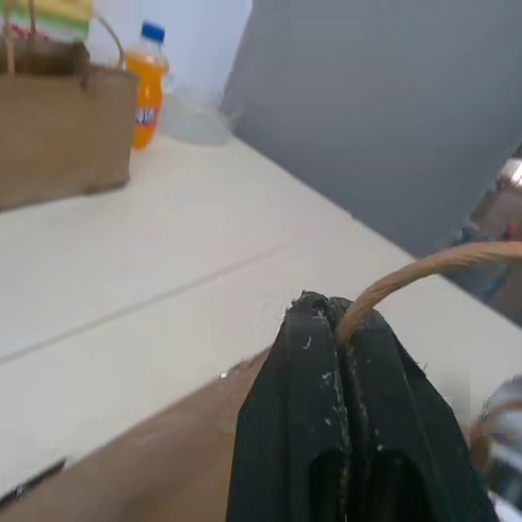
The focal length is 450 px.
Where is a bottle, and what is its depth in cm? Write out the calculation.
Position in the image: (146, 61)
Edge pixels: (143, 25), (153, 132)
Apparent span = sqrt((153 - 143)^2 + (132 - 25)^2) = 107 px
Actual span: about 13.0 cm
Depth = focal length * actual span / apparent span = 450 * 13.0 / 107 = 54.7 cm
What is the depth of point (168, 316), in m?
0.376
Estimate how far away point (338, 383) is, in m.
0.066
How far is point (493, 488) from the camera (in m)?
0.258
